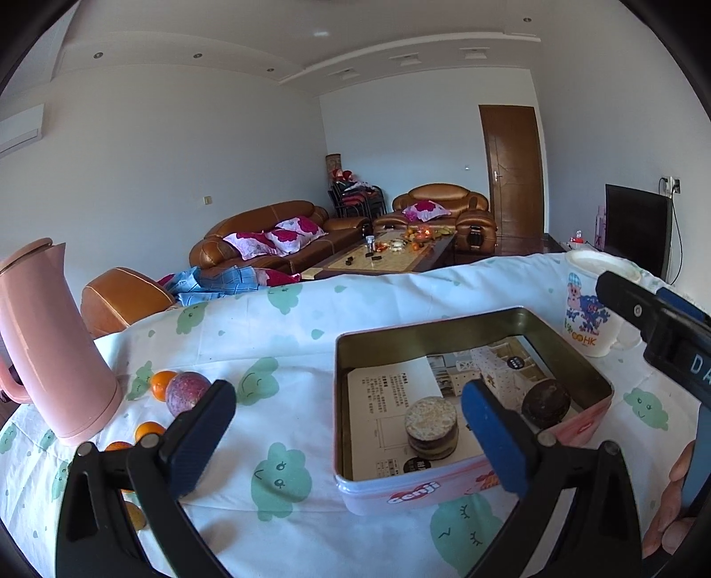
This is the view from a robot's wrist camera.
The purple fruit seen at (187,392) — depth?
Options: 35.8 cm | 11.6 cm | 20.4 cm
20.4 cm
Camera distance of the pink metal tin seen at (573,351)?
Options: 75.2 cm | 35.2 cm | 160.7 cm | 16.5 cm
16.5 cm
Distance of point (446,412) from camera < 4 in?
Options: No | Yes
No
